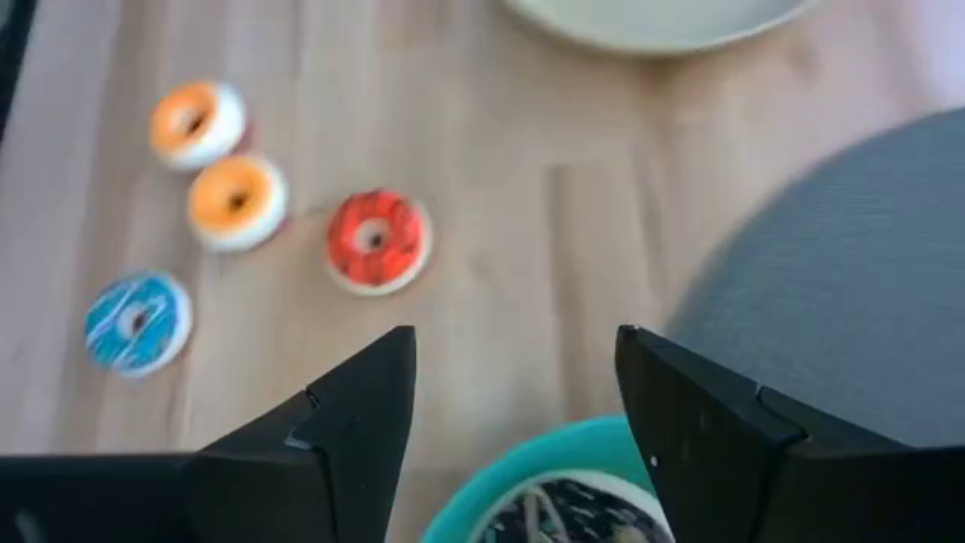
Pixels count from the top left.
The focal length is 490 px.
Is the blue donut near (139, 314)'s pixel x-coordinate less than half the image width? yes
If y counts upward from the bottom of the image, does min(y of the yellow donut near (238, 190), y of the blue donut near (139, 314)) equal the y of the yellow donut near (238, 190)? no
If the image centre were the origin and the x-axis pointed right, would the yellow donut near (238, 190)'s x value be positive or negative? negative
